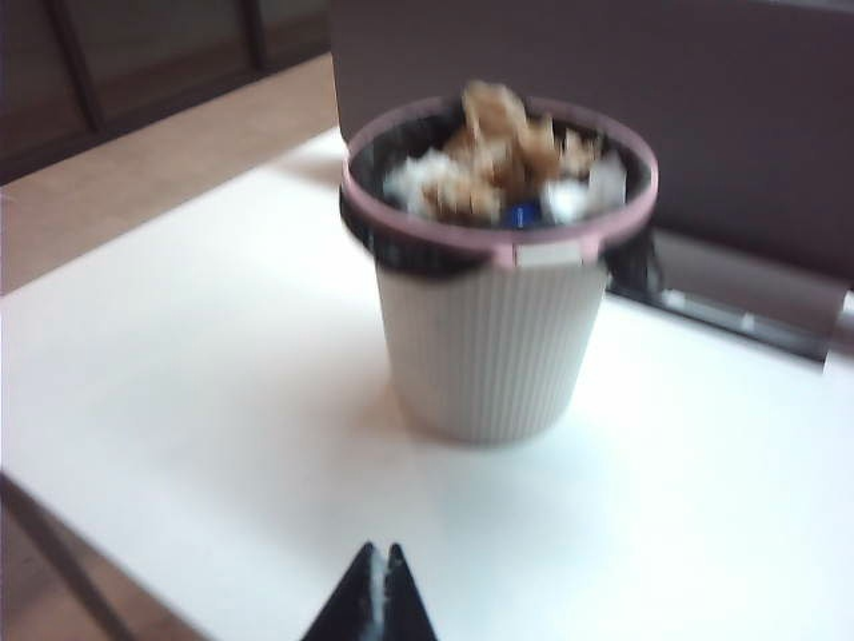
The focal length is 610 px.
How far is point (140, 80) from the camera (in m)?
3.17
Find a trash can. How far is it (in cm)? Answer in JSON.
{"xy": [490, 310], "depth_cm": 44.7}
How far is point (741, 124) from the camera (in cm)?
69.1
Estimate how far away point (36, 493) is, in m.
0.55
